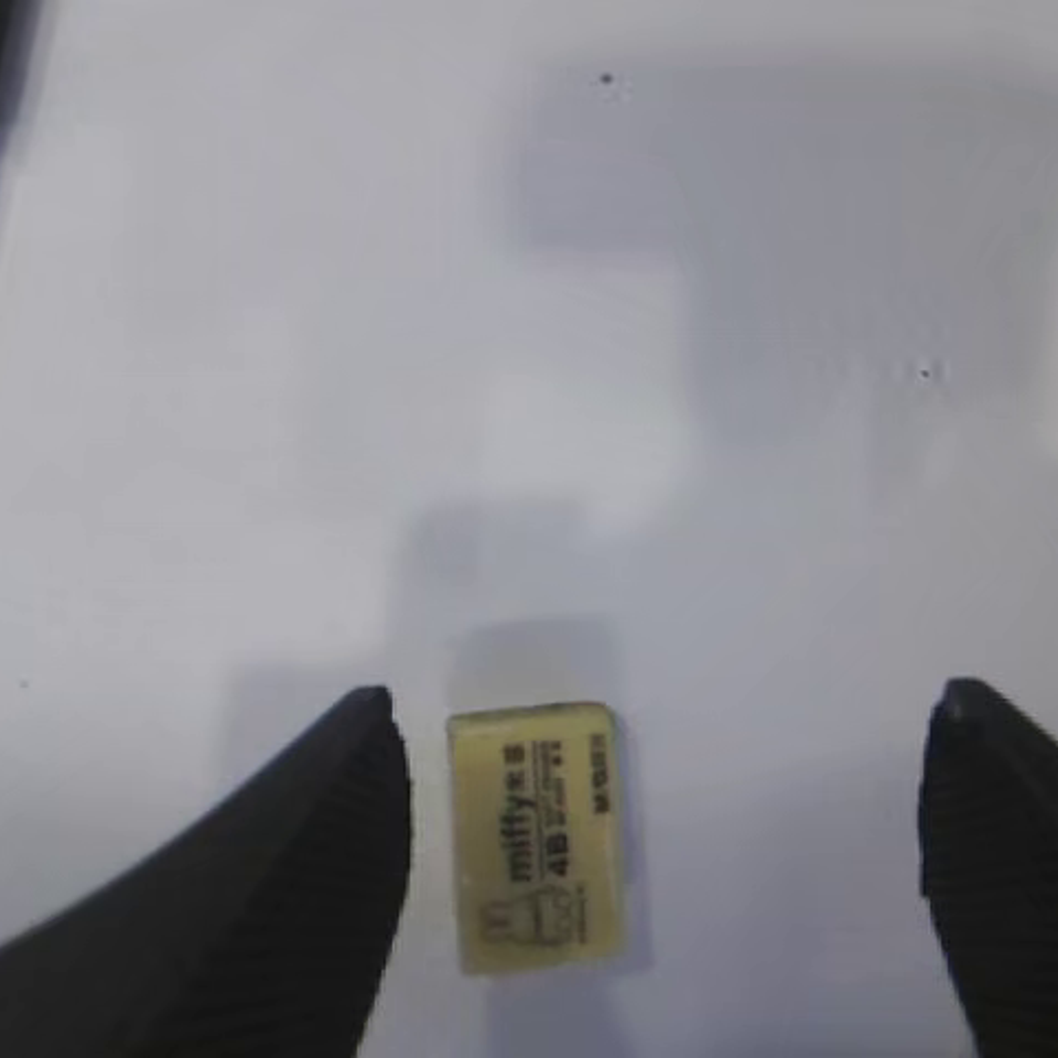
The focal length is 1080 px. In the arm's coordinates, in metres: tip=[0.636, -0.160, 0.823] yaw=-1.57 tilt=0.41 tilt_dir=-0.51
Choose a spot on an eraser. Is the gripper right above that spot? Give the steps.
Eraser: at (536, 832)
Where the gripper would land: (602, 643)
Offset right in the picture ≈ -0.012 m
Offset up in the picture ≈ -0.022 m
Picture right, in the arm's axes = (cos(yaw), sin(yaw)) = (cos(-1.57), sin(-1.57)) = (0.001, -1.000)
Picture up, in the arm's axes = (-sin(yaw), cos(yaw)) = (1.000, 0.001)
Move = offset right * picture right + offset up * picture up = -0.012 * (0.001, -1.000) + (-0.022) * (1.000, 0.001) = (-0.022, 0.012) m
Target = tip + move = (0.636, -0.160) + (-0.022, 0.012) = (0.614, -0.148) m
Distance to move = sqrt((-0.022)^2 + 0.012^2) = 0.025 m
Lined up (within 0.02 m)? 0.025 >= 0.02, so no
